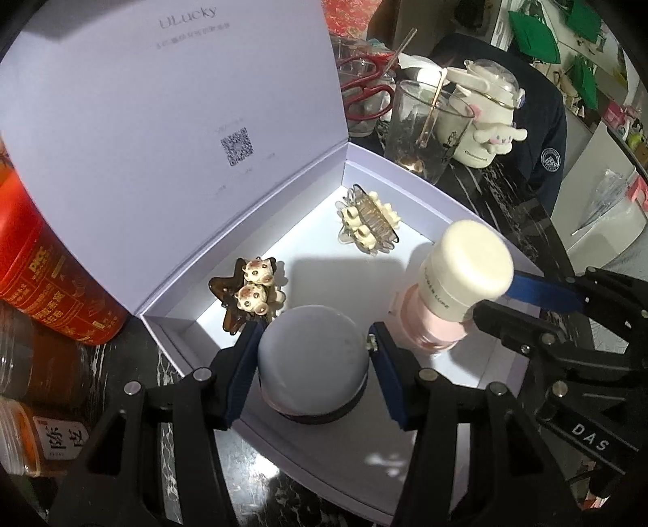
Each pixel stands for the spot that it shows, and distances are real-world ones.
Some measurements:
Compute the norm of the vector from pixel (416,185) to pixel (197,315).
Answer:
0.214 m
Pixel (380,55) and pixel (338,245): which of them is farther from the lens?
Answer:
pixel (380,55)
Estimate depth: pixel (244,437).
Answer:
0.098 m
Tell me the distance between the camera and pixel (198,433).
Answer:
0.049 m
How do pixel (416,185) and pixel (113,266) compare, which is closer to the camera?
Answer:
pixel (113,266)
At what distance from the camera does pixel (197,315) appear?
Answer:
0.176 m
Give an estimate of the distance between pixel (338,245) and pixel (198,433).
Answer:
0.190 m
Any idea how far pixel (244,437) is from pixel (380,55)?
Answer:
0.683 m
